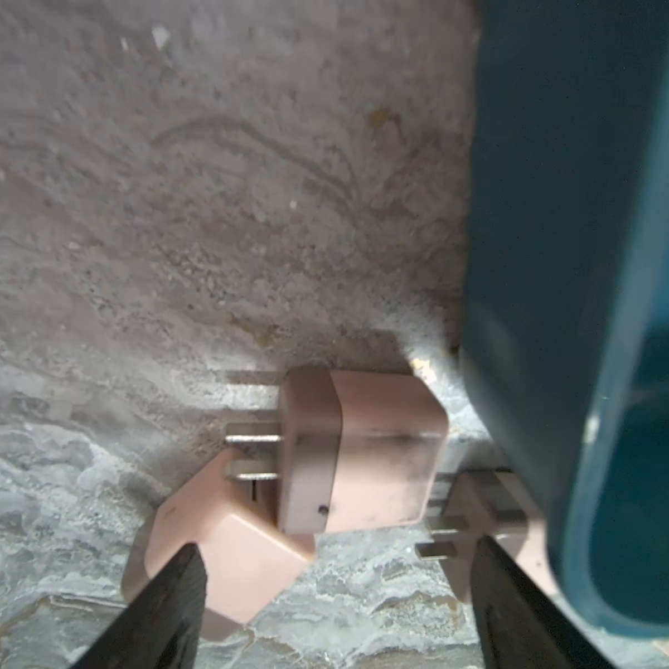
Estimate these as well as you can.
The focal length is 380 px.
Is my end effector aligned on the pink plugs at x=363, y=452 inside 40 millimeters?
yes
